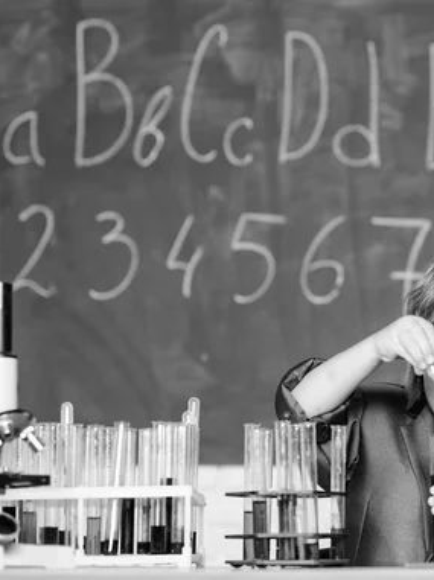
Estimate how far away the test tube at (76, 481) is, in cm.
210.5
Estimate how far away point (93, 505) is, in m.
2.101
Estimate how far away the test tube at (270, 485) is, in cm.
197.9
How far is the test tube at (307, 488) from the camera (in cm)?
197.6
